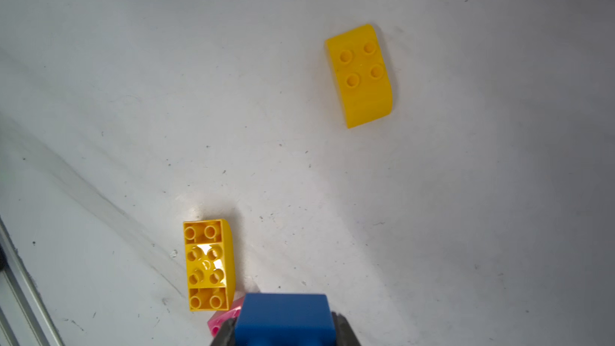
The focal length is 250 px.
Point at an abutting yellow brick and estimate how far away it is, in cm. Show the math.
Position in the image: (354, 49)
Endpoints: (336, 82), (385, 68)
Size in pixels = √((385 − 336)² + (82 − 68)²) = 51 px
Real size ≈ 3.3 cm
Depth = focal length × real size / size in pixels = 250 × 3.3 / 51 = 16.2 cm
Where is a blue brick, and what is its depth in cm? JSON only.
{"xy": [284, 332], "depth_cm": 7.6}
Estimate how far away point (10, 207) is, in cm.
23.6
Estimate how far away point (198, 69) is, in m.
0.207
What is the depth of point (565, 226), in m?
0.170
